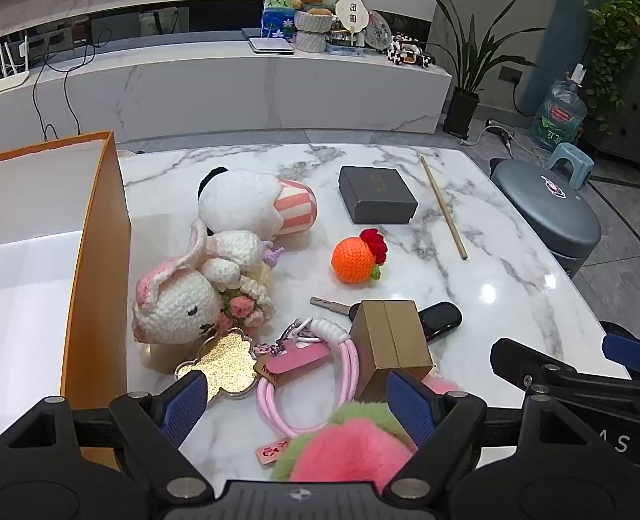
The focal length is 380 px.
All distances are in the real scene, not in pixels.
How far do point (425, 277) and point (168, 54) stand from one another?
1.26m

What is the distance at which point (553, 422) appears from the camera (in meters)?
0.08

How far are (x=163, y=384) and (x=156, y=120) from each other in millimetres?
1244

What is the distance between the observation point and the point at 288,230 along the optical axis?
0.36 m

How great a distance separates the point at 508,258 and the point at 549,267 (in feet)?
0.24

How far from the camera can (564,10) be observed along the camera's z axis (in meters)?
1.49

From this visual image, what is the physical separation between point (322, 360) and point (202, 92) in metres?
1.23

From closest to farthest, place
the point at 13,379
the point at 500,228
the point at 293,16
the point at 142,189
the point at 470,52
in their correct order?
the point at 13,379, the point at 142,189, the point at 500,228, the point at 293,16, the point at 470,52

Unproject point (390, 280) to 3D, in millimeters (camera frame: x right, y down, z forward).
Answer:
(71, 20, 381)

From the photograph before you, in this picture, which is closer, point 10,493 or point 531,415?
point 10,493

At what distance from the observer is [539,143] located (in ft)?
6.29

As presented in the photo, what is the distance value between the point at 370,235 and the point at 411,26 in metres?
1.60

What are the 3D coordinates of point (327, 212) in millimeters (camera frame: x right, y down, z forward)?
(9, -54, 441)

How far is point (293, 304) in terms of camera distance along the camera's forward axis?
0.34 m

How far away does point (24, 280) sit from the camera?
0.989 ft

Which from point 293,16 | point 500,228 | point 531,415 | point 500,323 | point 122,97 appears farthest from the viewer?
point 293,16

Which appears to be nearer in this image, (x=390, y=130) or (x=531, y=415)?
(x=531, y=415)

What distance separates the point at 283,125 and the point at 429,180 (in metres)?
1.03

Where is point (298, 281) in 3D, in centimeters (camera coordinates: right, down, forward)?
(-2.0, 2.0, 36.1)

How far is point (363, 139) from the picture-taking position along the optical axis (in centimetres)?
147.8

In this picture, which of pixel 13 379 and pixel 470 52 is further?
pixel 470 52

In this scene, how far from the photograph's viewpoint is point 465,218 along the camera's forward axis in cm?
48.6

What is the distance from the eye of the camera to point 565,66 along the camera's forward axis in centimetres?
177.7
